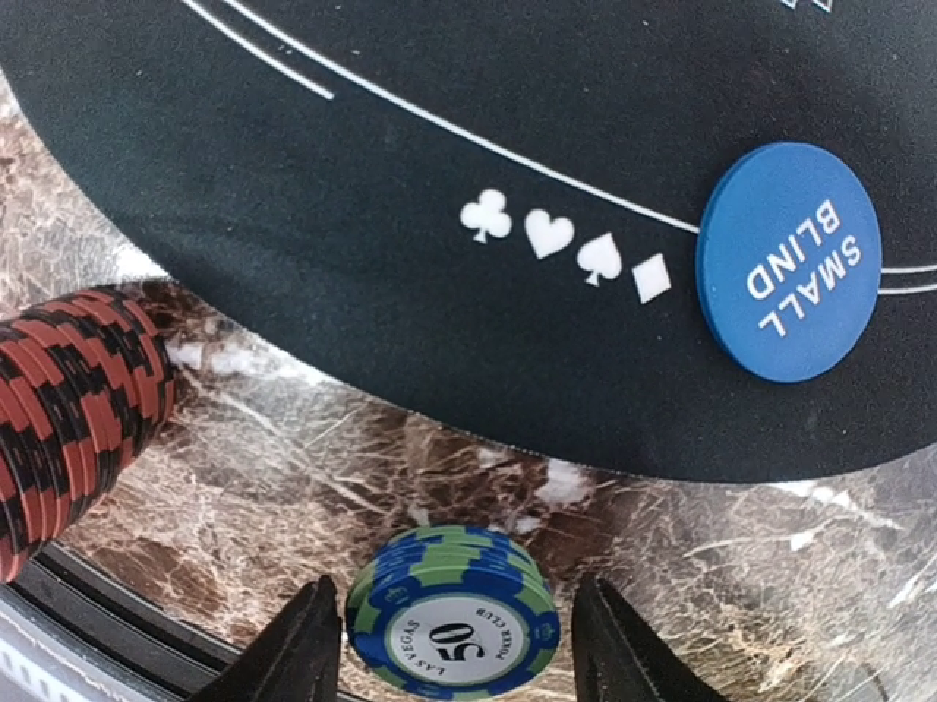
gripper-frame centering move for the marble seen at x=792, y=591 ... right by 9.7 centimetres and down by 2.3 centimetres
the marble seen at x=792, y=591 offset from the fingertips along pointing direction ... 0.9 centimetres
